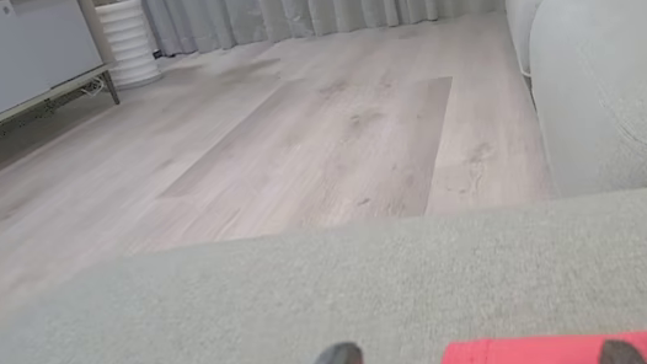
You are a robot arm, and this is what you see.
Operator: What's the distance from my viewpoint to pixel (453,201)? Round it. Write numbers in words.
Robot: One hundred twenty-six centimetres
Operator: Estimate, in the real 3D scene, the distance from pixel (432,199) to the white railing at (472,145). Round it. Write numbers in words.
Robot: White railing not visible
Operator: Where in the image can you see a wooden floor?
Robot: (244,149)
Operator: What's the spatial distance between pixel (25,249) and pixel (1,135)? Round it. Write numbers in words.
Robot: One hundred forty centimetres
